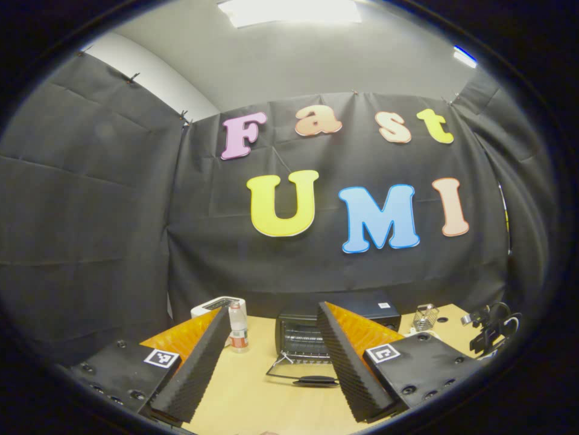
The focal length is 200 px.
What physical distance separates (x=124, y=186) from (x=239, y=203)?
617 mm

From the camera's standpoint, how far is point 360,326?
0.10 m

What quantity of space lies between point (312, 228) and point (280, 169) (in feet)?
1.19

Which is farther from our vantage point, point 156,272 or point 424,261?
point 156,272

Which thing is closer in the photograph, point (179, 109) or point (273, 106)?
point (273, 106)

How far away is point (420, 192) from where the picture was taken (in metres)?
0.77

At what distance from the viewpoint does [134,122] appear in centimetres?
70.0

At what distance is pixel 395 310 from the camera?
0.44 m

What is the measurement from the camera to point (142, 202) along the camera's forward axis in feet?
2.61

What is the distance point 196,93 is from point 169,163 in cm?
161.3

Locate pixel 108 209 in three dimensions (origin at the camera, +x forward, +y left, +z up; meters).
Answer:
(0.584, 0.811, 0.051)

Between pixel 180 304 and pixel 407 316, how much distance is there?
4.092 feet

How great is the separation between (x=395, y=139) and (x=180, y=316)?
5.537 ft

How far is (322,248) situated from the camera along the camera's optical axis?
2.718 feet

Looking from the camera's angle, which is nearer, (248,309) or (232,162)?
(248,309)

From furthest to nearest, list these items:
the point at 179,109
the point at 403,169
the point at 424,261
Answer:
the point at 179,109
the point at 403,169
the point at 424,261

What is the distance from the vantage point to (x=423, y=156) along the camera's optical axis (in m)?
0.79

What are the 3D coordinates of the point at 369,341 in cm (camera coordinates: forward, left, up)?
(8.1, -4.8, -7.7)

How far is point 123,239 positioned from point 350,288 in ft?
3.56

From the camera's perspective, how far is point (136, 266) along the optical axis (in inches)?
27.45

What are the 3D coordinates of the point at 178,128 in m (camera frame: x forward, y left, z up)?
(1.090, 0.775, 0.747)

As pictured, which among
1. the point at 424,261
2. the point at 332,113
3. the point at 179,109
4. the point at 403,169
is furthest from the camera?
the point at 179,109

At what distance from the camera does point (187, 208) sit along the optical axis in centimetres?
98.4
